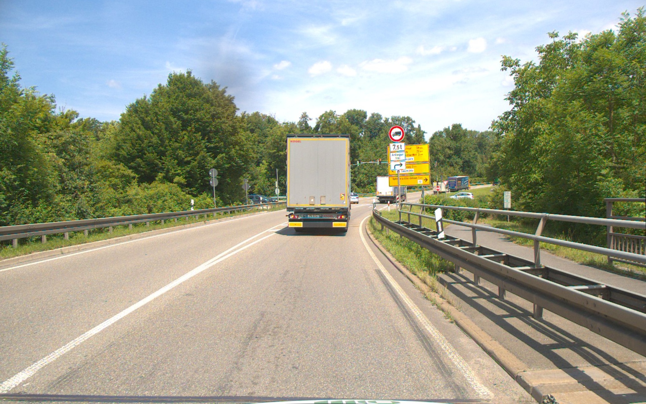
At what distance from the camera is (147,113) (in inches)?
1619

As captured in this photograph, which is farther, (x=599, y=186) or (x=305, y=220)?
(x=305, y=220)

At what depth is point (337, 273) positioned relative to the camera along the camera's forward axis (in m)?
11.2

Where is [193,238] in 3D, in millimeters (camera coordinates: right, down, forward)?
(-4996, 1400, 20095)

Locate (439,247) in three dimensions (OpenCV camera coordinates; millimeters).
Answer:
(2155, 907, 10505)

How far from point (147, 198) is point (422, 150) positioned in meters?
19.4

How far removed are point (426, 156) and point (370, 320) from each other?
33244 millimetres

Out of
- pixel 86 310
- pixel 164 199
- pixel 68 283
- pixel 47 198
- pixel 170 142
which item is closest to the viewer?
pixel 86 310

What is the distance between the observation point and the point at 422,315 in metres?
7.25

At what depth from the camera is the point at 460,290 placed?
338 inches

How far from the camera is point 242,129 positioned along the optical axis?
49614 millimetres

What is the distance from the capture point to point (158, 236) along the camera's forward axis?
2072 cm

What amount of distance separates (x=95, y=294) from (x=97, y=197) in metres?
16.4

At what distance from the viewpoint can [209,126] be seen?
43627 millimetres

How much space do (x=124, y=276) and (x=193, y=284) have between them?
5.50 ft

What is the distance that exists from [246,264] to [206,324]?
597 centimetres

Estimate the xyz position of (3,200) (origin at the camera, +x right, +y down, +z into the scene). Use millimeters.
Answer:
(-9752, 48, 16330)

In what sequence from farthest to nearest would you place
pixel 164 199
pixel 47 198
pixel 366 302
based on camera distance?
pixel 164 199, pixel 47 198, pixel 366 302

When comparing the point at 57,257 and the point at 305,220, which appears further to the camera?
the point at 305,220

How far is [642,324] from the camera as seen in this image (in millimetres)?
3827

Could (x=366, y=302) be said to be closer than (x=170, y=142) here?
Yes

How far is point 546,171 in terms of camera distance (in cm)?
1851

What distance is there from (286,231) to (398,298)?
52.6ft
